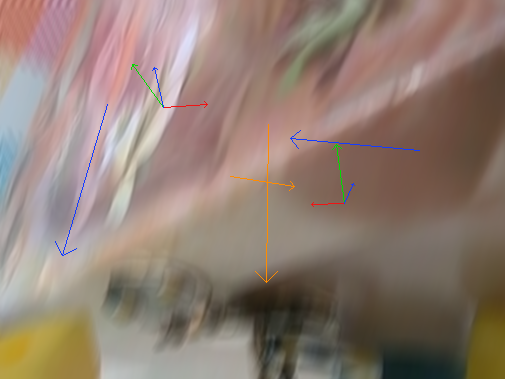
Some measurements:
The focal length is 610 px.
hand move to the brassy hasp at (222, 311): Left 0.9 cm / up 0.2 cm / forward 0.4 cm.
